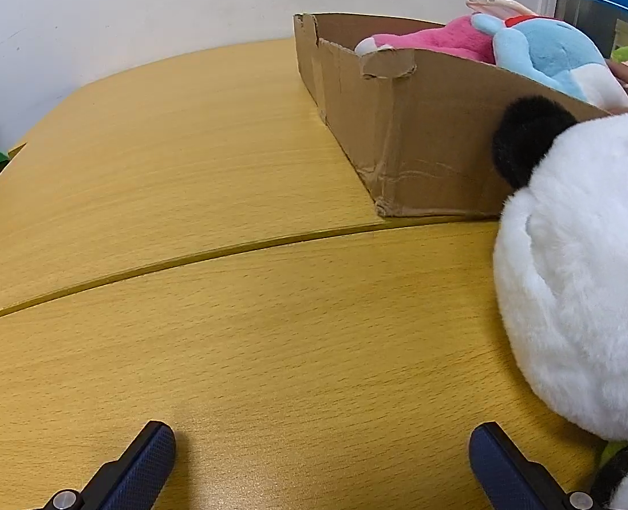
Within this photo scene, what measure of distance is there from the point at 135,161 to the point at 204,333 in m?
0.202

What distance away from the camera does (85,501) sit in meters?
0.054

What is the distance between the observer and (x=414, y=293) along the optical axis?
154 millimetres

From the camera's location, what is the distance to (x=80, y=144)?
327 millimetres

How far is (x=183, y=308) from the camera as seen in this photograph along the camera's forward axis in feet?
0.498

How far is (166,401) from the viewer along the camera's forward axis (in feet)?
0.389

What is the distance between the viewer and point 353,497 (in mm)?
93

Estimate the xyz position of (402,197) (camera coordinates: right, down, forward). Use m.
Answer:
(0.045, -0.031, 0.177)

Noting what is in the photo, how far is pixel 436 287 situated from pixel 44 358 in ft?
0.642

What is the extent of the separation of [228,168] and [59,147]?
0.279 metres

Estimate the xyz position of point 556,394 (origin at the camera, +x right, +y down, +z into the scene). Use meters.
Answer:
(0.083, 0.044, 0.092)

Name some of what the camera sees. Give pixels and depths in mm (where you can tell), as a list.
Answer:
- pink plush toy (437,39)
- light blue plush toy (552,51)
- shallow brown cardboard box (420,139): 153 mm
- yellow wood-grain table (225,328): 143 mm

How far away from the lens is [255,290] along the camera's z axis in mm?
158

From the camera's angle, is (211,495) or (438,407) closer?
(211,495)

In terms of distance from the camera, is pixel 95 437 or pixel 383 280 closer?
pixel 95 437

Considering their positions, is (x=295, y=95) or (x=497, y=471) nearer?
(x=497, y=471)

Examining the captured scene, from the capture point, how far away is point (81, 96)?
1.803ft
